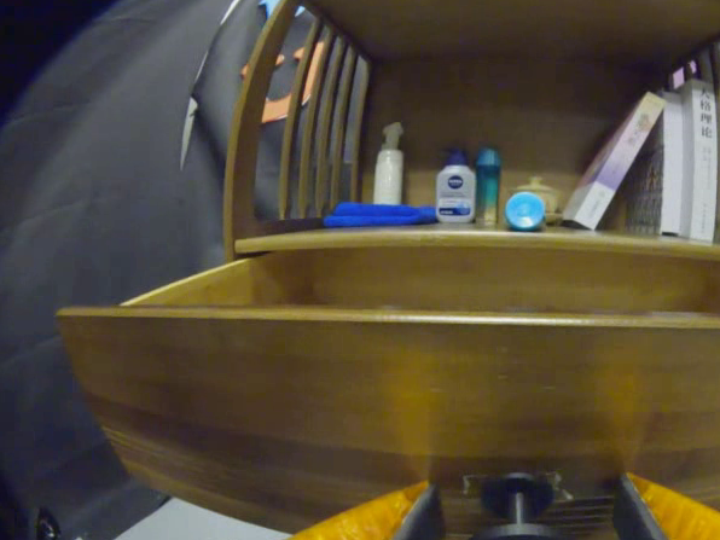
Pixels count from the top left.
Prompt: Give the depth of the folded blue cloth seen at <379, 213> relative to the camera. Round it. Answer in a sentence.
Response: That's 53 centimeters.

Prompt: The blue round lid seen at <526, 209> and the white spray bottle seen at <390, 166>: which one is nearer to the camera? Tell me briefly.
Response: The blue round lid, by the look of it.

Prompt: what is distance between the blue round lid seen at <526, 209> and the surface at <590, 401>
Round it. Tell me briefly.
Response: Approximately 22 centimeters.

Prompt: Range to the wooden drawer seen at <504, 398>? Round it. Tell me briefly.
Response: Maybe 11 centimeters.

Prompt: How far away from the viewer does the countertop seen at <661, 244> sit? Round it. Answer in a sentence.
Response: The depth is 24 centimeters.

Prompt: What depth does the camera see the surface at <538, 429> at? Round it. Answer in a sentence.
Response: I'd estimate 11 centimeters.

